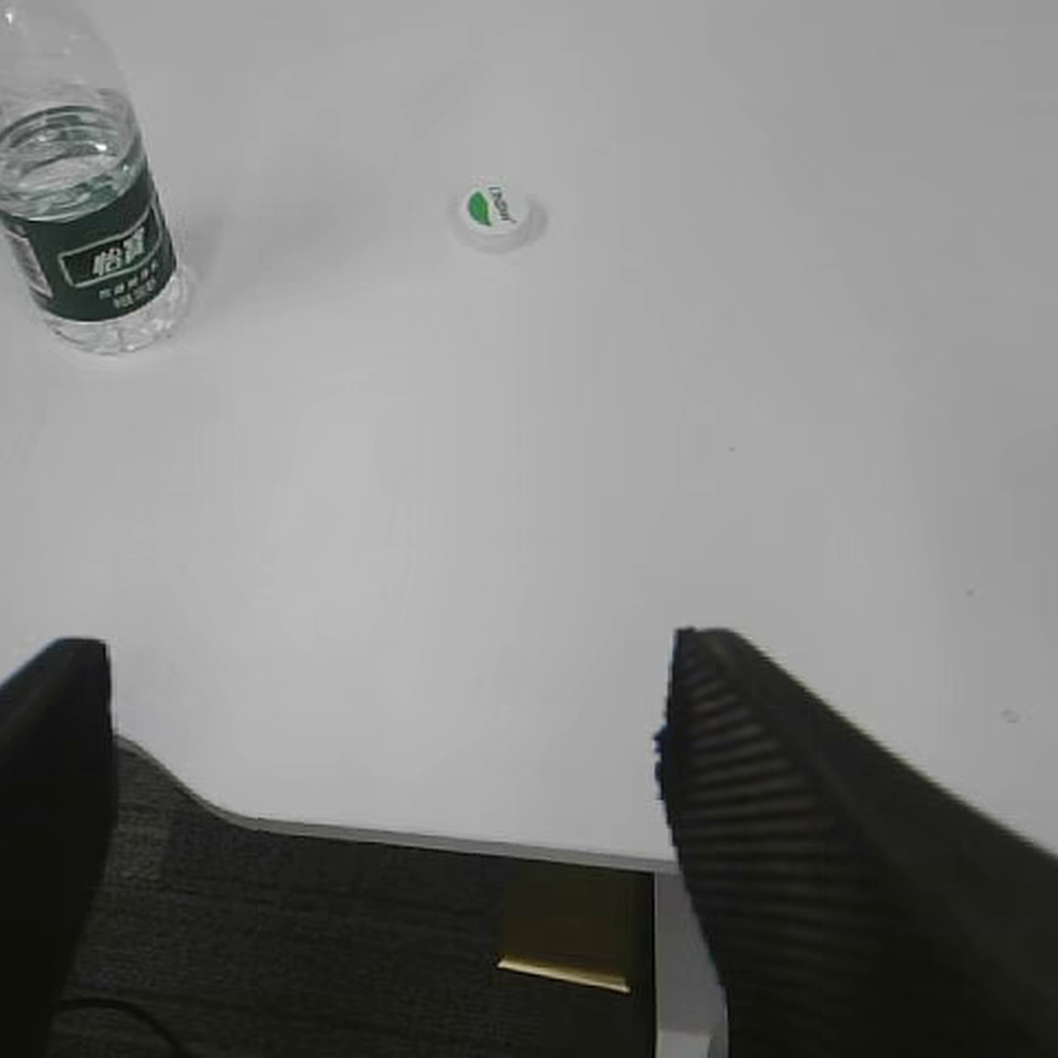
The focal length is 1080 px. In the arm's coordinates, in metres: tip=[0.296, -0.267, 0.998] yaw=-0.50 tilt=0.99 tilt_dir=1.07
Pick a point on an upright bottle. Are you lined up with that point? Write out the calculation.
Upright bottle: at (87, 219)
Going straight down, the gripper lands at: (381, 994)
Gap right in the picture: about -0.102 m
Gap up in the picture: about 0.241 m
Picture right, in the arm's axes = (cos(yaw), sin(yaw)) = (cos(-0.50), sin(-0.50)) = (0.878, -0.479)
Picture up, in the arm's axes = (-sin(yaw), cos(yaw)) = (0.479, 0.878)
Move = gap right * picture right + gap up * picture up = -0.102 * (0.878, -0.479) + 0.241 * (0.479, 0.878) = (0.026, 0.260) m
New position = tip + move = (0.296, -0.267) + (0.026, 0.260) = (0.322, -0.007) m
Distance to move = sqrt(0.026^2 + 0.260^2) = 0.261 m
Lined up (within 0.02 m)? 0.261 >= 0.02, so no
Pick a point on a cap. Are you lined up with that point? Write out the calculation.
Cap: at (497, 214)
Going straight down, the gripper lands at: (381, 994)
Gap right in the picture: about 0.051 m
Gap up in the picture: about 0.301 m
Picture right, in the arm's axes = (cos(yaw), sin(yaw)) = (cos(-0.50), sin(-0.50)) = (0.878, -0.479)
Picture up, in the arm's axes = (-sin(yaw), cos(yaw)) = (0.479, 0.878)
Move = gap right * picture right + gap up * picture up = 0.051 * (0.878, -0.479) + 0.301 * (0.479, 0.878) = (0.189, 0.240) m
New position = tip + move = (0.296, -0.267) + (0.189, 0.240) = (0.485, -0.027) m
Distance to move = sqrt(0.189^2 + 0.240^2) = 0.305 m
Lined up (within 0.02 m)? 0.305 >= 0.02, so no
